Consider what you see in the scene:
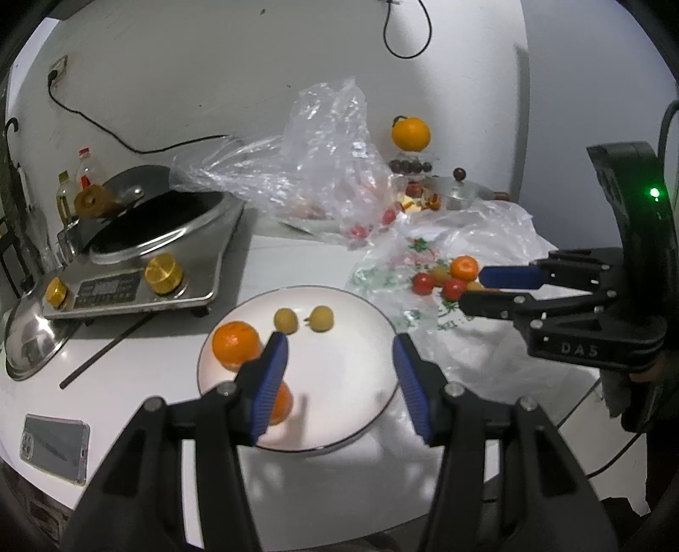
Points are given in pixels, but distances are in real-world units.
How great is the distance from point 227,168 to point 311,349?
374 mm

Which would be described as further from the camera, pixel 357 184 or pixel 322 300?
pixel 357 184

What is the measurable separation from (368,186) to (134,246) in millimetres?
368

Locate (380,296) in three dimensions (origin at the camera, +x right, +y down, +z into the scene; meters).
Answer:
(0.049, 0.025, 0.294)

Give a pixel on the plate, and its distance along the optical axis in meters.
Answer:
(364, 407), 0.181 meters

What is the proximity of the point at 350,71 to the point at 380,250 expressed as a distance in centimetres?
53.0

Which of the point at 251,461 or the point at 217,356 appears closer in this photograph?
the point at 251,461

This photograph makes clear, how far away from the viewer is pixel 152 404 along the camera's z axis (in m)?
0.062

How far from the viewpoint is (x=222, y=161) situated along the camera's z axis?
0.436 metres

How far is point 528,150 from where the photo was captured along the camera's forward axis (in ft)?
1.761

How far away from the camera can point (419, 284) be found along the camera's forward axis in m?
0.305

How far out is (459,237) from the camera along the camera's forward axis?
0.352 m

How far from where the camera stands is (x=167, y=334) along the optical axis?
26.3 centimetres

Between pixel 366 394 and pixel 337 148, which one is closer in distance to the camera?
pixel 366 394

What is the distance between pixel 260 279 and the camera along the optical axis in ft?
1.166

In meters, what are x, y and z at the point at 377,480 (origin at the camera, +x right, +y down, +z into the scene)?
(0.028, 0.147, 0.141)

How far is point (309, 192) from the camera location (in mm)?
401

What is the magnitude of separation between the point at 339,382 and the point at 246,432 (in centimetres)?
15.7
